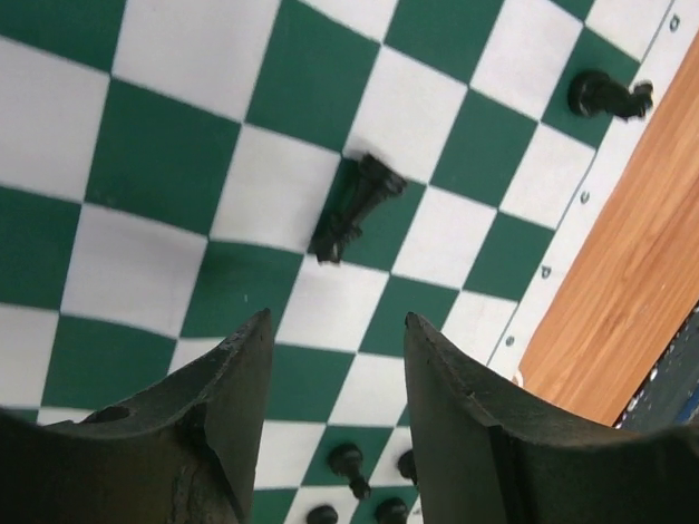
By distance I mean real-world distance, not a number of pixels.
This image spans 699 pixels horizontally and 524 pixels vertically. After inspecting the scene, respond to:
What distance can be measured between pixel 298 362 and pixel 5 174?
11.6 centimetres

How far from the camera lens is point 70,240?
141 mm

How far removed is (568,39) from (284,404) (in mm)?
178

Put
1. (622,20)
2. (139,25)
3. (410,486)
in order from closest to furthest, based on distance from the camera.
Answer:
(139,25) → (622,20) → (410,486)

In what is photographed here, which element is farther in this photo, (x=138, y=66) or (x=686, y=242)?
(x=686, y=242)

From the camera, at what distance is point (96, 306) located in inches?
5.98

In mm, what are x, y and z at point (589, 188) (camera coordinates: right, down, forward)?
(106, -32, 214)

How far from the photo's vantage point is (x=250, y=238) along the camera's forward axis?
0.528ft

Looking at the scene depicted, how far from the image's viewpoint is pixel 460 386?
90 mm

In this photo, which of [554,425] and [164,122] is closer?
[554,425]

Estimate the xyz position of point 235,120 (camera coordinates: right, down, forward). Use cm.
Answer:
(-3.4, -4.2, 14.3)

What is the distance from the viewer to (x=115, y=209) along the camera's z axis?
14.2 centimetres

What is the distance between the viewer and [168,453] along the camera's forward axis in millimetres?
57

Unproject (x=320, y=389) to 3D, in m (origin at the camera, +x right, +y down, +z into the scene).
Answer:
(-0.012, 0.054, 0.202)

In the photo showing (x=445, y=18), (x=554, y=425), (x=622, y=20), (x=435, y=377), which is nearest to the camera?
(x=554, y=425)

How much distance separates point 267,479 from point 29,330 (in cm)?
11.7

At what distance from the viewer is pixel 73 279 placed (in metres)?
0.146

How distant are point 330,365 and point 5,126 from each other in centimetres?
13.6

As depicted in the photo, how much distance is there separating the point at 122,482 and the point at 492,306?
0.193 metres

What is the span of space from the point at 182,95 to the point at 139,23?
20 mm

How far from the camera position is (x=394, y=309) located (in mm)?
199

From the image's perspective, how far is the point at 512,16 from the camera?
0.546 feet

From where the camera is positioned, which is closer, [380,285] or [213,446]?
[213,446]
